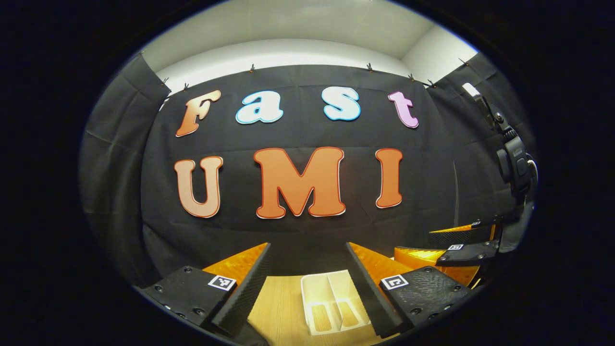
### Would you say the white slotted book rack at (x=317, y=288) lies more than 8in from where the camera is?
yep

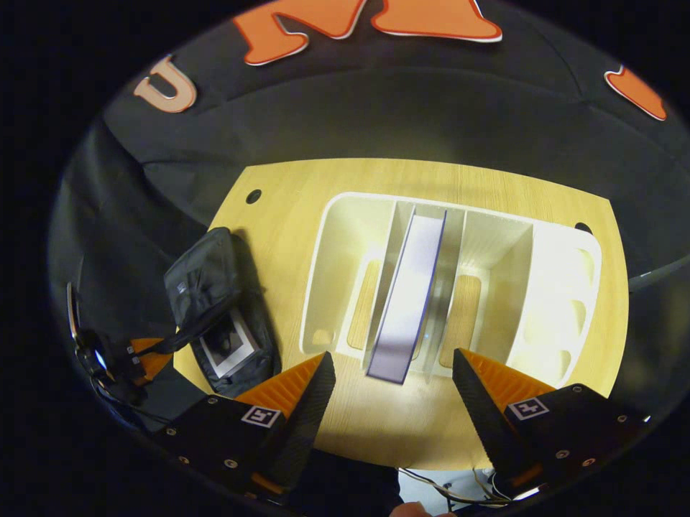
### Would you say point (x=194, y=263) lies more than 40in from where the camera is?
nope

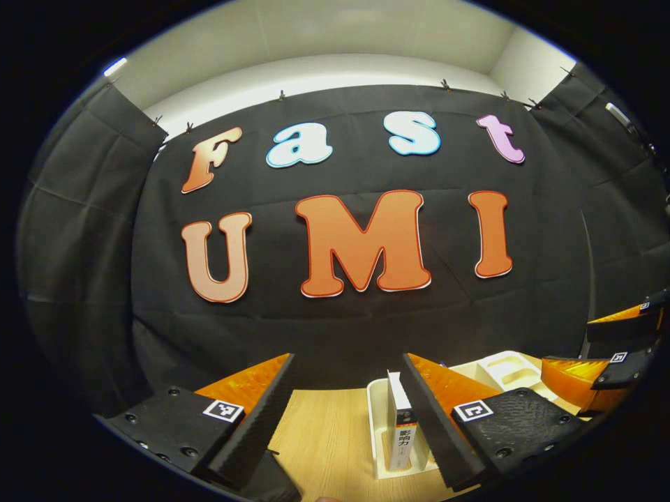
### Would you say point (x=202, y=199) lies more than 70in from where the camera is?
nope

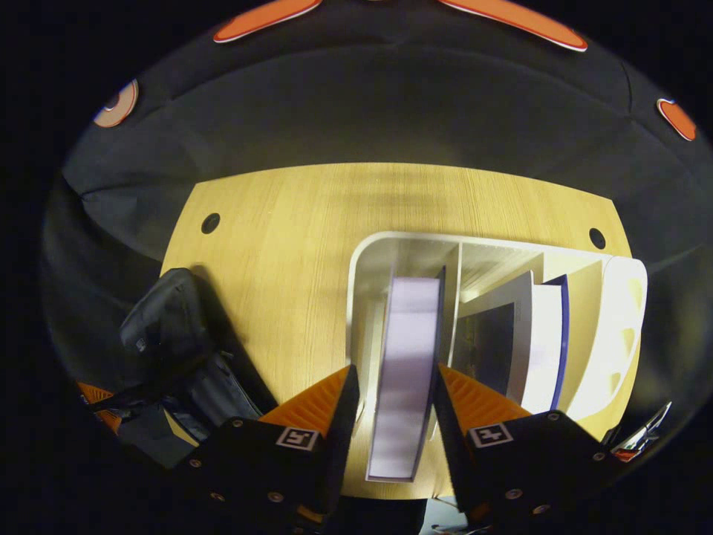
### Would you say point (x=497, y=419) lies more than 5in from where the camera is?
nope

